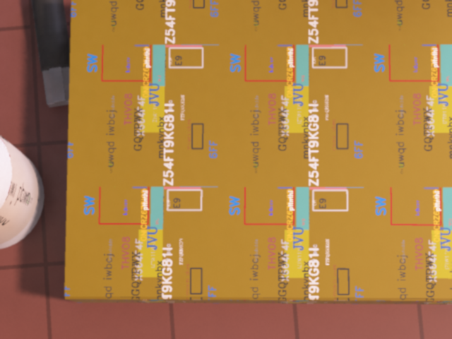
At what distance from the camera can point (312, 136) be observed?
0.532m

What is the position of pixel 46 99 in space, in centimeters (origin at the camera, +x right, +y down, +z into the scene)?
(-7.6, -3.0, 56.4)

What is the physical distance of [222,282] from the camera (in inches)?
20.68

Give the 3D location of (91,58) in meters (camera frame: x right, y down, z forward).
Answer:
(-0.055, -0.045, 0.540)

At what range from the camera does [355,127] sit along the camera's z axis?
532 millimetres

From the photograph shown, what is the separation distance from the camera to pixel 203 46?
0.539m

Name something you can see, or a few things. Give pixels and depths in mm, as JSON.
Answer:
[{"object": "plug", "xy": [53, 49], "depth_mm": 563}]

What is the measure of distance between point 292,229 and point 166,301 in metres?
0.061

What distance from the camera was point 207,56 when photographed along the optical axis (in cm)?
53.8

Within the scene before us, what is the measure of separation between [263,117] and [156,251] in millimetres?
69

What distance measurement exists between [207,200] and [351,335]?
0.086 meters

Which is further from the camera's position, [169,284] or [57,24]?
[57,24]

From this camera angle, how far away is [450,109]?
1.745 feet

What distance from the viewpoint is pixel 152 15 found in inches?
21.31

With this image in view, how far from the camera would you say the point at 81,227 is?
53.0 centimetres

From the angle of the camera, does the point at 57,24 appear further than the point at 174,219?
Yes

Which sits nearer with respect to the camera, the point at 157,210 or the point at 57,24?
the point at 157,210

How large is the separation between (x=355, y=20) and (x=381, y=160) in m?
0.058
